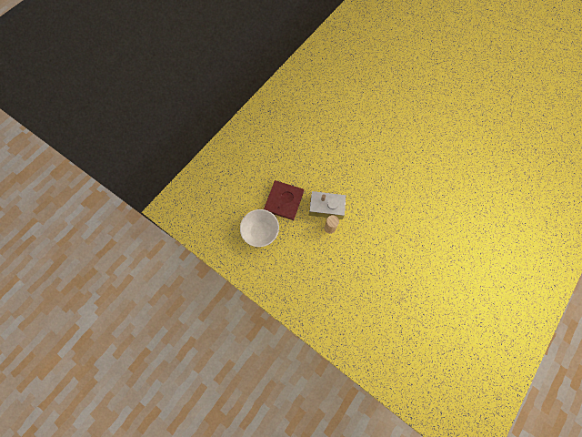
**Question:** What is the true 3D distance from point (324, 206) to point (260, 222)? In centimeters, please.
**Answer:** 20 cm

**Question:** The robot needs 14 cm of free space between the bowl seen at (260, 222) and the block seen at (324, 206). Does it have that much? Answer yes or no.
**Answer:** no

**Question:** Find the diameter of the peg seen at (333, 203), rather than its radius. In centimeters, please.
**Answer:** 3 cm

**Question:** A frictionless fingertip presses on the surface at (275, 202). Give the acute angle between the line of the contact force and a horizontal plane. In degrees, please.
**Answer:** 89°

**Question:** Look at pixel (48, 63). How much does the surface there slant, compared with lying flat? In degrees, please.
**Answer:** 90°

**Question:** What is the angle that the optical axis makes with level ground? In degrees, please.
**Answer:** 71°

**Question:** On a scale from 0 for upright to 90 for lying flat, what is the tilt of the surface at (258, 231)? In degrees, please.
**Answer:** 90°

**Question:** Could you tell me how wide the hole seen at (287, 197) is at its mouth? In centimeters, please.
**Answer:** 4 cm

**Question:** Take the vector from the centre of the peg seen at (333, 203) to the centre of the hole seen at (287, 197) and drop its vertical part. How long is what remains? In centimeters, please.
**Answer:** 14 cm

